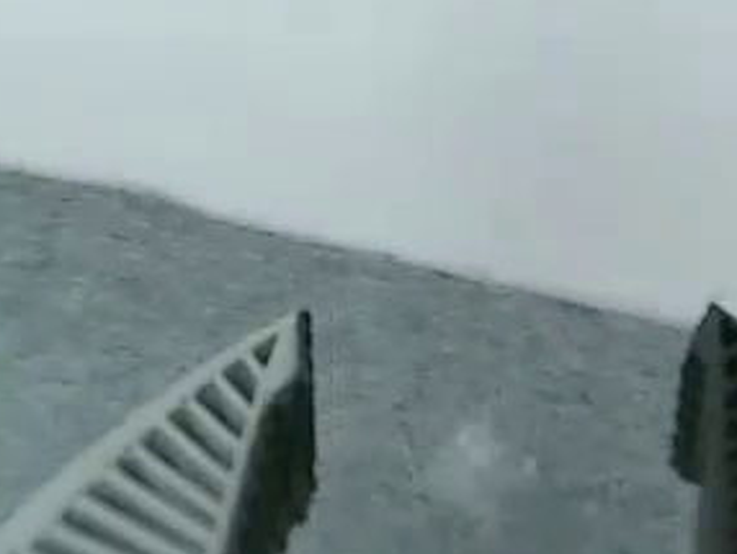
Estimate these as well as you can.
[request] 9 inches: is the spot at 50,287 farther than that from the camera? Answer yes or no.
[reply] yes
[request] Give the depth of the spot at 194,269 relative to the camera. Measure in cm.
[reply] 47.6 centimeters
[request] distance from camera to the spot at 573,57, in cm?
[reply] 41.4 centimeters
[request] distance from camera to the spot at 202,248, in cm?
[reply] 48.5 centimeters
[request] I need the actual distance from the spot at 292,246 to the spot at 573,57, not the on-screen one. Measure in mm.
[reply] 149 millimeters
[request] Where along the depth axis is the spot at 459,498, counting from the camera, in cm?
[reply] 44.0 centimeters
